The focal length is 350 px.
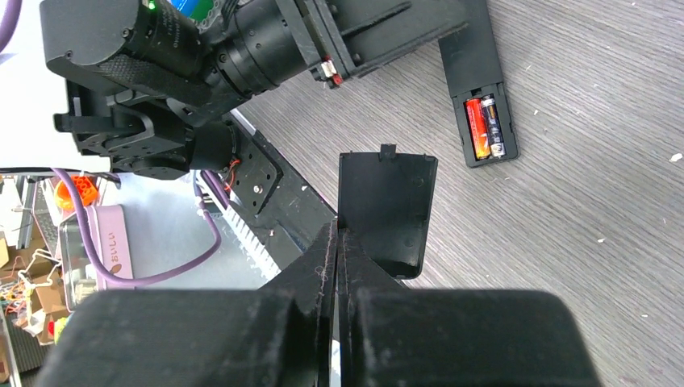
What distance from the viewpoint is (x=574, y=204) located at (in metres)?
0.232

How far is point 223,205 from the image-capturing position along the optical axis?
46.5cm

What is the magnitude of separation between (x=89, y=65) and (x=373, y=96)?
0.215 metres

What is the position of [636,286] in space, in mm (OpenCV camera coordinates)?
(181, 57, 214)

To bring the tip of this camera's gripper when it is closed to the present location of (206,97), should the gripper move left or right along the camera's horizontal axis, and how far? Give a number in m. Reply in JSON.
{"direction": "left", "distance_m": 0.092}

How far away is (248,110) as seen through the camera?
1.409 feet

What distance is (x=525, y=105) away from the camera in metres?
0.247

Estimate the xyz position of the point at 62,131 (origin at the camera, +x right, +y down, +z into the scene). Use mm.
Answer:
(-192, -43, 235)

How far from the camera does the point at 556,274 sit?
0.240 meters

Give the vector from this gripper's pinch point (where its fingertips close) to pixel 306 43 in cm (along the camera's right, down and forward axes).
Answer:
(-2.0, -11.0, 6.5)

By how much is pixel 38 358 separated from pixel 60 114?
12.965 ft

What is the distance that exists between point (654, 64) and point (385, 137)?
0.610 ft

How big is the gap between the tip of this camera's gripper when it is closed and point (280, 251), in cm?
26.2

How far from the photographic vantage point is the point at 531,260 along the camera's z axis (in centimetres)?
24.8

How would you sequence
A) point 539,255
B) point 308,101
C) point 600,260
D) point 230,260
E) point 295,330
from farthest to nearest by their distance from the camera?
point 230,260, point 308,101, point 539,255, point 600,260, point 295,330

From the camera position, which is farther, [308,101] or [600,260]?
[308,101]

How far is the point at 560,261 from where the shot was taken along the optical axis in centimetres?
23.8

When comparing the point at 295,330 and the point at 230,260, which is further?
the point at 230,260

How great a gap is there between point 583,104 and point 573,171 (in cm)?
4.4

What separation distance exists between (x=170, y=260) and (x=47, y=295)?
3.048m

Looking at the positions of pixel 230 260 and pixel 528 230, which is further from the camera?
pixel 230 260

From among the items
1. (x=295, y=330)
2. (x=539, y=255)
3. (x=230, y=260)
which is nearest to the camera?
(x=295, y=330)

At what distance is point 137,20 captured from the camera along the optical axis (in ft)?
0.564

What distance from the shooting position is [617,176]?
0.714 ft

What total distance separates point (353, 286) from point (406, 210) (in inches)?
2.55

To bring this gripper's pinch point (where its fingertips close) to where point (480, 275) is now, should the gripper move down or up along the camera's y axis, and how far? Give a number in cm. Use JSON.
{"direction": "down", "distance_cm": 4.6}

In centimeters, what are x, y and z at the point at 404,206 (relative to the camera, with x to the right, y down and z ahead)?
(2.4, 0.5, 14.0)
